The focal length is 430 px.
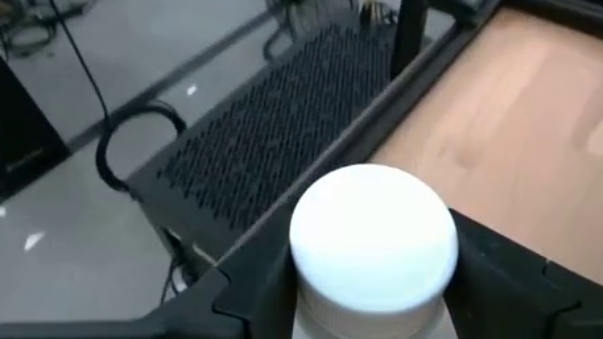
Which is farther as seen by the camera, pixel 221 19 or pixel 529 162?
pixel 221 19

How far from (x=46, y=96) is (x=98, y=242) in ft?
2.419

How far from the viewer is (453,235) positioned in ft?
0.293

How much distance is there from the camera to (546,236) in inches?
10.35

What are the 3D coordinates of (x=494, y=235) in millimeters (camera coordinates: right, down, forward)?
(40, 14, 86)

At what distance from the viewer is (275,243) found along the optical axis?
8.6 cm

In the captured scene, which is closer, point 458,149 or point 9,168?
point 458,149

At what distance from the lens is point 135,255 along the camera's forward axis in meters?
1.215

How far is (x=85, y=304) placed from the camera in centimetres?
114.0

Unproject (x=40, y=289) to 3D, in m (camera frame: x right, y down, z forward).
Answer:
(-0.689, 0.317, 1.173)

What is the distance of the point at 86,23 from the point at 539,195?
2.135m

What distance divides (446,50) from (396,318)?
12.67 inches

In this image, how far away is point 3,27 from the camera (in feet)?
6.296

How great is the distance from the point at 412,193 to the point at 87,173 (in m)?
1.492

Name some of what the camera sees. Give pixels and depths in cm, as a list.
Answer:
- bottle (374, 243): 9.1 cm

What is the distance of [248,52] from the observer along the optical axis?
1.759m

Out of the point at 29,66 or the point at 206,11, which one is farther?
the point at 206,11

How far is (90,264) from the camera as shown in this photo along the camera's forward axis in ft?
3.964
